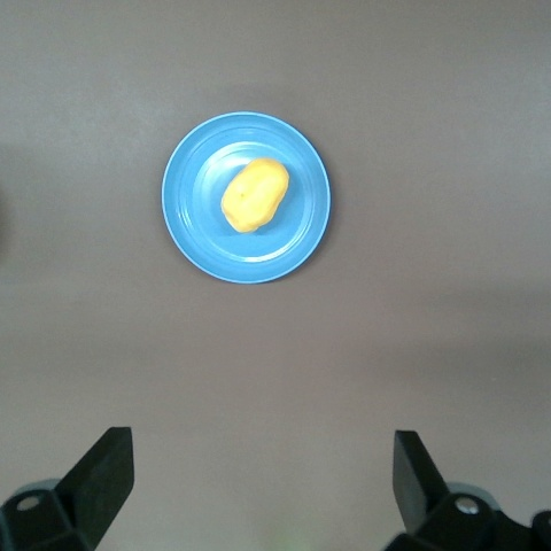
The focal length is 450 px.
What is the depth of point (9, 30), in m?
0.52
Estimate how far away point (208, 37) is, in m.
0.51
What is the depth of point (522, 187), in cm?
52.8
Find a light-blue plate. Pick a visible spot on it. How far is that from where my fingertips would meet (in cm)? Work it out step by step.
Where the fingertips would meet: at (267, 439), depth ≈ 16.4 cm
Light-blue plate: at (226, 142), depth ≈ 52.6 cm
Ahead = object depth - fingertip depth = 52.6 - 16.4 = 36.2 cm
Right of the fingertips ≈ -7.2 cm
Down from the fingertips ≈ -21.9 cm
Total distance = sqrt(ahead^2 + right^2 + down^2) = sqrt(36.2^2 + (-7.2)^2 + (-21.9)^2) = 42.9 cm
